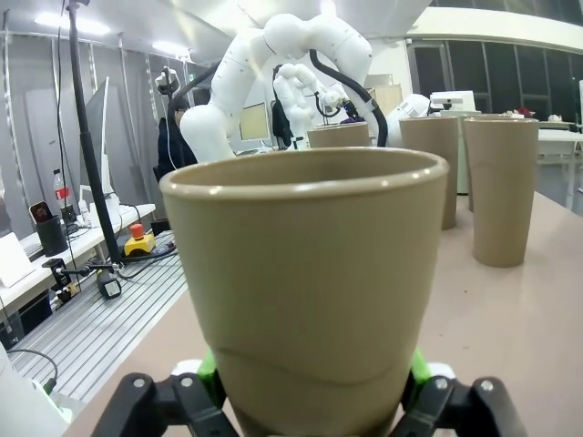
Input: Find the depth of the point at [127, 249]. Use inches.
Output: Approximately 35.9 inches.
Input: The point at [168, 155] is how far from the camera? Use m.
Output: Approximately 2.915 meters.
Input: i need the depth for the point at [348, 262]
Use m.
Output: 0.059 meters.
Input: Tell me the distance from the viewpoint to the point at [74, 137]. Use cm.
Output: I'd say 296.6 centimeters.
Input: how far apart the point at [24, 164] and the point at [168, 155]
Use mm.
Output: About 1804 millimeters apart.
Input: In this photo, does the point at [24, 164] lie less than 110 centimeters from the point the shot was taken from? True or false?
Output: False
